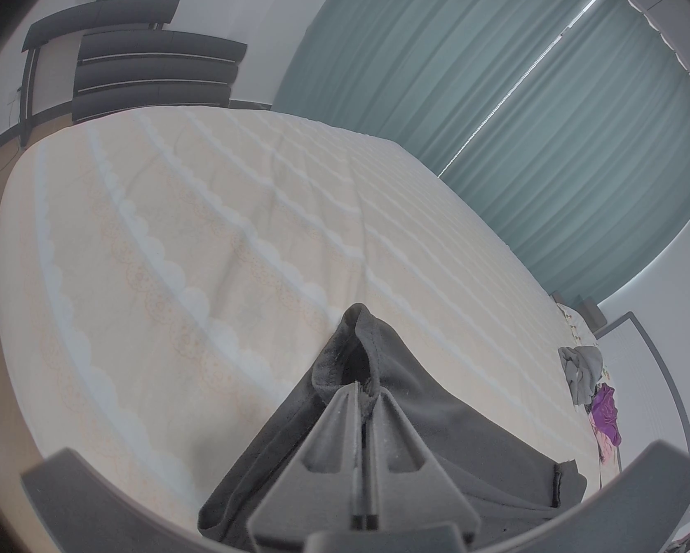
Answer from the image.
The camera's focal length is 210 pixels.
From the camera's viewpoint, the farther of point (232,294) and point (492,242) is point (492,242).
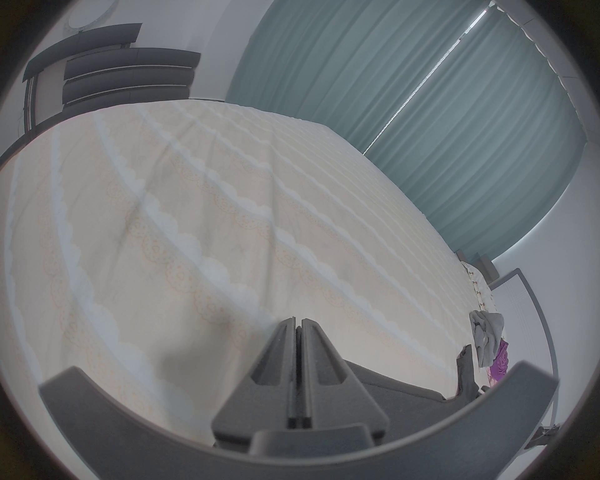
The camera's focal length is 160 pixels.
From the camera's viewpoint, the farther of point (402,112) and point (253,268) is point (402,112).
